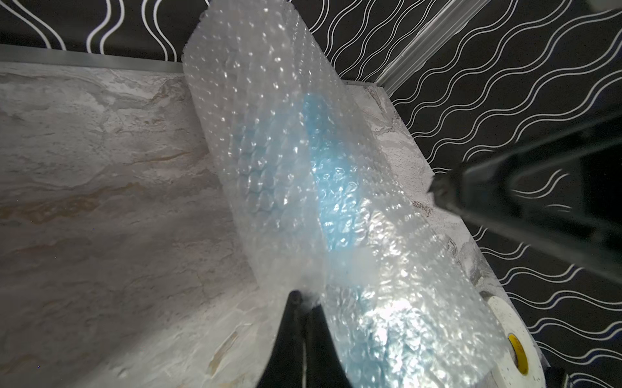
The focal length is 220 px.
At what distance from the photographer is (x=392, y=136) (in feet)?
1.208

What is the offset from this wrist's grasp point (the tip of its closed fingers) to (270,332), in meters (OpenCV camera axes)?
(-0.025, 0.045, 0.056)

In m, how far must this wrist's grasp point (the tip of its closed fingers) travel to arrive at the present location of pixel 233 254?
0.084

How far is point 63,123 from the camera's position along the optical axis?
137 mm

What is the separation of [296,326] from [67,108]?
191 millimetres

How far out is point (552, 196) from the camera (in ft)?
1.078

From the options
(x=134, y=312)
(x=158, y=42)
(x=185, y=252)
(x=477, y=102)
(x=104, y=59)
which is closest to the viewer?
(x=134, y=312)

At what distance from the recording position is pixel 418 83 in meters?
0.446

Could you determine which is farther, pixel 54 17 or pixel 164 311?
pixel 54 17

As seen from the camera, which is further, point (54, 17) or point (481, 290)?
point (481, 290)

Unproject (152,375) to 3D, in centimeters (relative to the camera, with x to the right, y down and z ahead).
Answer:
(-8.1, 9.4, 11.4)

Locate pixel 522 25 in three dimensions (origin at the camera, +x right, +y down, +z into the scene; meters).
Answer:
(0.318, -0.220, 0.319)

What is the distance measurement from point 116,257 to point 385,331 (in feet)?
0.495

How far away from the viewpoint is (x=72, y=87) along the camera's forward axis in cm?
14.8

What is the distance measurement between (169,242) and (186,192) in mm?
35

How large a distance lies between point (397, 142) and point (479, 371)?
316mm

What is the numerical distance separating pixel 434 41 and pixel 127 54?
46.5 centimetres

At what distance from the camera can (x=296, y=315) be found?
0.255ft

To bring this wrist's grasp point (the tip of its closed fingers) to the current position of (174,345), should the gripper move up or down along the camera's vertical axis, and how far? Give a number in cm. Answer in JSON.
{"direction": "down", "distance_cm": 3.5}

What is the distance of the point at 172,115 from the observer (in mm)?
177

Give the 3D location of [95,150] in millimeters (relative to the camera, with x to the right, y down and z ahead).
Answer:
(-137, -21, 141)

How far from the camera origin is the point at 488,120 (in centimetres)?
37.1

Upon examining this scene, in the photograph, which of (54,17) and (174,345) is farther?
(54,17)

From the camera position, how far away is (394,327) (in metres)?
0.102

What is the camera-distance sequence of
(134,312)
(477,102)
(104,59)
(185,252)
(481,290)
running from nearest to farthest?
(134,312), (185,252), (104,59), (481,290), (477,102)

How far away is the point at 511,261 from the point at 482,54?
33.7 cm

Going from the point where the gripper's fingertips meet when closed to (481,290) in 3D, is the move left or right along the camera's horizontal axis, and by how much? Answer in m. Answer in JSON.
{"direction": "right", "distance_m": 0.254}
